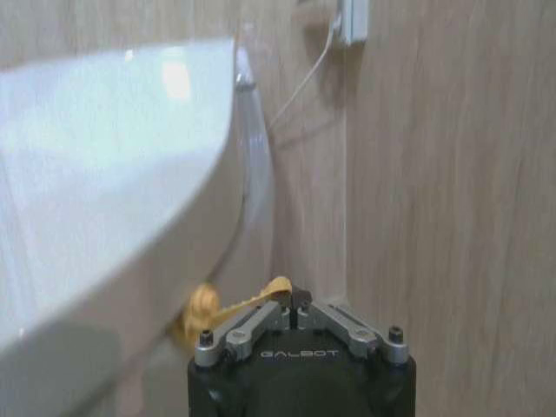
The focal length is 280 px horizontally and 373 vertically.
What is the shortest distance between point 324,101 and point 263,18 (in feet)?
0.720

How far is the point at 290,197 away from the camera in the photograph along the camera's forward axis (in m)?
0.800

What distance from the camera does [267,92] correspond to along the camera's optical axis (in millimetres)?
733

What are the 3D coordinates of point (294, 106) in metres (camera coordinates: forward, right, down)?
(0.750, 0.038, -0.211)

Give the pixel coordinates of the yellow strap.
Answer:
(254, 301)

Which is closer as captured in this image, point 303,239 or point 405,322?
point 405,322

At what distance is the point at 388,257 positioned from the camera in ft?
1.990

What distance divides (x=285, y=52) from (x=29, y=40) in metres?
0.599

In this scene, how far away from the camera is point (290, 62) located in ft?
2.371

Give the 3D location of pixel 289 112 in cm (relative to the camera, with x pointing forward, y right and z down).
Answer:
(75.2, 2.4, -19.9)

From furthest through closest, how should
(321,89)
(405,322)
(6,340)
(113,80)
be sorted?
(321,89)
(405,322)
(113,80)
(6,340)

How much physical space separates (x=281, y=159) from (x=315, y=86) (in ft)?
0.561

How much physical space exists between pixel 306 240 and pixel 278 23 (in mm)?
444

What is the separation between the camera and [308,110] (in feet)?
2.486

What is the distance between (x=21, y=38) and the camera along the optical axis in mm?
639

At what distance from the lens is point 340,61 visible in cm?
73.7

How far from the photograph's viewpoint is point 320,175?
2.613ft

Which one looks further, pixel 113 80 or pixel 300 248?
pixel 300 248
